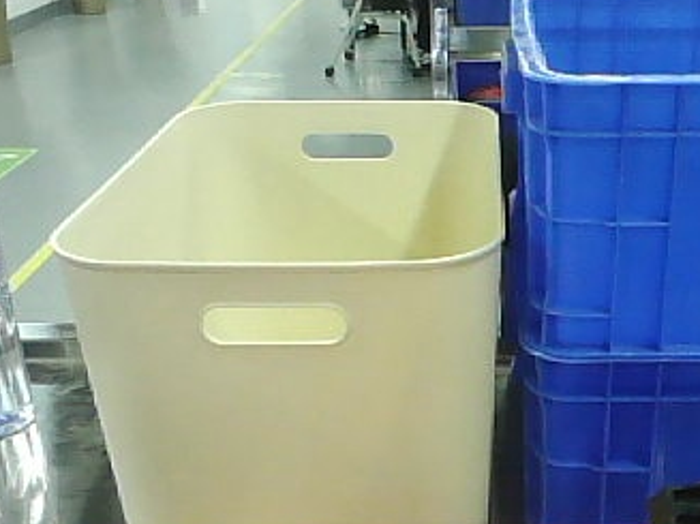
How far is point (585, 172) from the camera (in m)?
0.564
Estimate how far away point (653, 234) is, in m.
0.578
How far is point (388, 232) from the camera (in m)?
0.918
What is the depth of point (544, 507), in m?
0.679
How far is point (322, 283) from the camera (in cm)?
55.6
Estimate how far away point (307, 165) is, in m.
0.893
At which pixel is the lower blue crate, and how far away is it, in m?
(598, 433), 0.638 m
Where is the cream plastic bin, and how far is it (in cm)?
(290, 321), 94.6 cm
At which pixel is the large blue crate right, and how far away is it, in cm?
(671, 148), 55.8 cm
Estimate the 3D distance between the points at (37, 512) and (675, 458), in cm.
45.9
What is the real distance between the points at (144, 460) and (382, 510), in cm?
14.2
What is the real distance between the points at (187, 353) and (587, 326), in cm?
22.4
